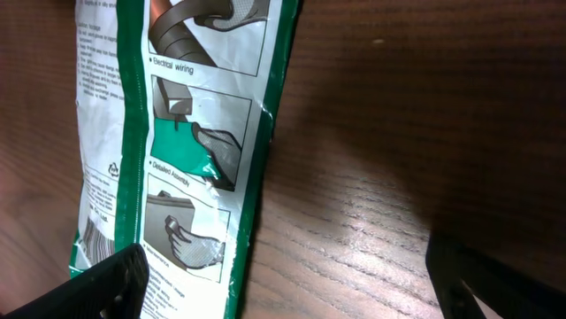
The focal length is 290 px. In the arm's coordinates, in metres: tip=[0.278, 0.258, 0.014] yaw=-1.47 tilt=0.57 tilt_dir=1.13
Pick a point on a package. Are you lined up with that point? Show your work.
Package: at (181, 60)
Going straight down, the gripper lands at: (311, 234)
Error right in the picture ~ -0.050 m
Error up in the picture ~ 0.070 m
Picture right, in the arm's axes = (cos(yaw), sin(yaw)) = (cos(-1.47), sin(-1.47)) = (0.101, -0.995)
Picture up, in the arm's axes = (-sin(yaw), cos(yaw)) = (0.995, 0.101)
Move = error right * picture right + error up * picture up = -0.050 * (0.101, -0.995) + 0.070 * (0.995, 0.101) = (0.065, 0.057) m
Target = tip + move = (0.278, 0.258) + (0.065, 0.057) = (0.343, 0.315) m
Distance to move = sqrt(0.065**2 + 0.057**2) = 0.086 m
Lined up (within 0.02 m)? 0.086 >= 0.02, so no
